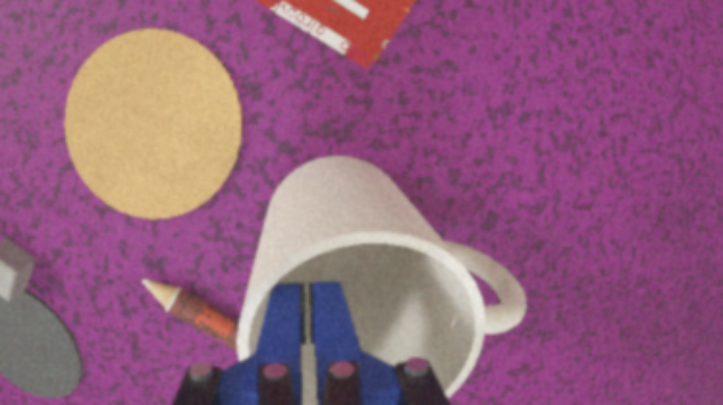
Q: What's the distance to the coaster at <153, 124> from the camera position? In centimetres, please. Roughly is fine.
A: 21 centimeters
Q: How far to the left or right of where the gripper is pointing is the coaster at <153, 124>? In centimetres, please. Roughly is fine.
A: 8 centimeters left
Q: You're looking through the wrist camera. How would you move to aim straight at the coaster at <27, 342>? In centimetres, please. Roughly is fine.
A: 19 centimeters left and 10 centimeters down
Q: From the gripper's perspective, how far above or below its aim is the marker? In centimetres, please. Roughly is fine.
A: 6 centimeters down
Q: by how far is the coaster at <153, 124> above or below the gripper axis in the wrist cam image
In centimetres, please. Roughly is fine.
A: 4 centimeters up
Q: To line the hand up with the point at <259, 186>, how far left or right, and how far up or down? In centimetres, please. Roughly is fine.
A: 2 centimeters left and 1 centimeter up
